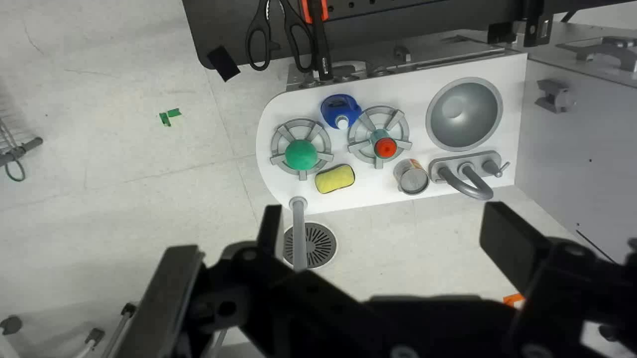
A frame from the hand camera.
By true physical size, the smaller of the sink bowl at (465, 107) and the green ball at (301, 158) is the green ball.
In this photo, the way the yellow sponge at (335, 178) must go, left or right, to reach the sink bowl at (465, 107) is right.
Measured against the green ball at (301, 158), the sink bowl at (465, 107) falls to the right in the image.
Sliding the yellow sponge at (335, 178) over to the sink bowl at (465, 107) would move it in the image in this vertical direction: up.
